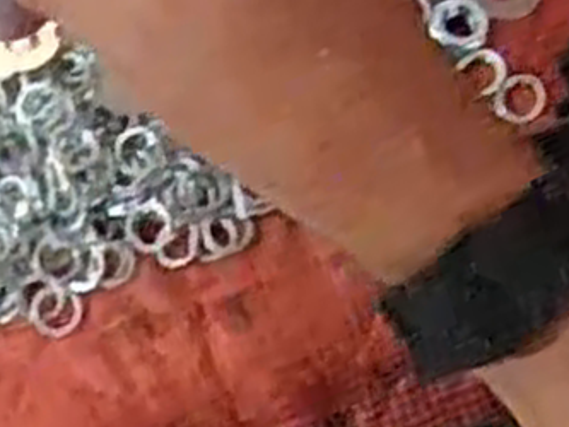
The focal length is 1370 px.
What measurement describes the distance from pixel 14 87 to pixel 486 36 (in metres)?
0.14

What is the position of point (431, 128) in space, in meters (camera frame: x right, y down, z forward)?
(0.030, -0.017, 0.280)

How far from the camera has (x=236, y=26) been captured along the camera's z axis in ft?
0.91

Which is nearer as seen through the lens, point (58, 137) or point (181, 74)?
point (181, 74)

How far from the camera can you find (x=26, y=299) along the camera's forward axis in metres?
0.39

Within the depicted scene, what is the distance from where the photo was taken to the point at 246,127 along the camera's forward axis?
0.28 meters

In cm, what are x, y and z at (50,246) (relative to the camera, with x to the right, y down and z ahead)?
(-6.7, 1.0, 39.3)

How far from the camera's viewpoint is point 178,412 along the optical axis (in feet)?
1.27

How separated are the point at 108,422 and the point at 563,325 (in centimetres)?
15.0

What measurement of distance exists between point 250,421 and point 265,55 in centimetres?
14.6

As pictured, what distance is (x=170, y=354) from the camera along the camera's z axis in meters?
0.39

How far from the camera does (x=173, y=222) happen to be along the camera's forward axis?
393 mm

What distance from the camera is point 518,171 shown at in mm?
281

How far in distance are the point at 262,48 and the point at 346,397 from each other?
14.4 centimetres

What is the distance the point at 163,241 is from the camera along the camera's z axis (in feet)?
1.29

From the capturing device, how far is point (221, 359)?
0.38 m

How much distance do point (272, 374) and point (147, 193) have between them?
6.3 cm

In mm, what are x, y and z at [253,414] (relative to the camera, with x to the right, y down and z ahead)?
(-9, 57, 389)

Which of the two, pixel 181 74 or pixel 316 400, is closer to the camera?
pixel 181 74

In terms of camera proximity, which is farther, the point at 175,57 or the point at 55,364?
the point at 55,364

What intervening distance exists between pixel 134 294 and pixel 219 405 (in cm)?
4.0
